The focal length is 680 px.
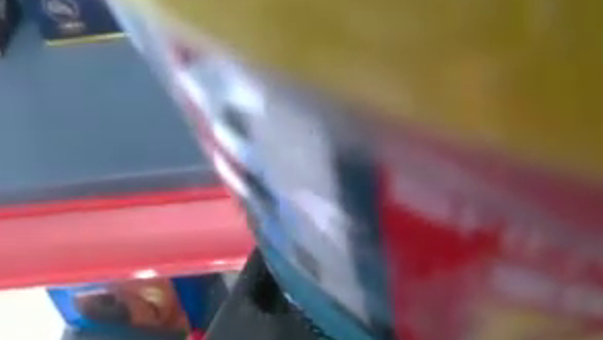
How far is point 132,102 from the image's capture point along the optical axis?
333mm

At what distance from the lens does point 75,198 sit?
301mm

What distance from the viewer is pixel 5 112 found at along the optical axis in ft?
1.120

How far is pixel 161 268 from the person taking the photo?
0.308 metres

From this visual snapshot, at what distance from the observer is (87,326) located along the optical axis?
2.273 ft

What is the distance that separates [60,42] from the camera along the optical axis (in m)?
0.366

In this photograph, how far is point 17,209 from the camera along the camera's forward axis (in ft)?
0.998

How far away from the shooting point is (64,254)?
308mm
